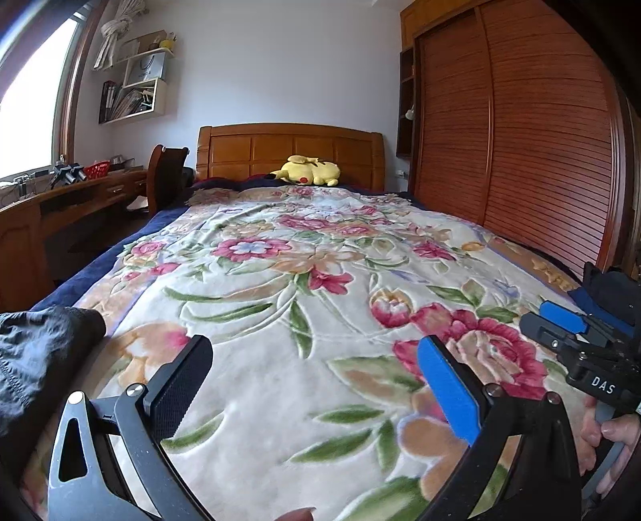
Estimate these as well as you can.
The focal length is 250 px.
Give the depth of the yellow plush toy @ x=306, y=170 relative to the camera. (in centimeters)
148.3 cm.

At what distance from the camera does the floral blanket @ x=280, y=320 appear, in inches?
13.9 in.

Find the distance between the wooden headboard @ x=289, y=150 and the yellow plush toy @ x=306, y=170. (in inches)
11.2 in.

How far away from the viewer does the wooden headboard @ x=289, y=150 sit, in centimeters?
160.8 cm.

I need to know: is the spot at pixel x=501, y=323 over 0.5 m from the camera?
No.

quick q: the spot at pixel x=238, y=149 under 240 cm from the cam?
Yes.

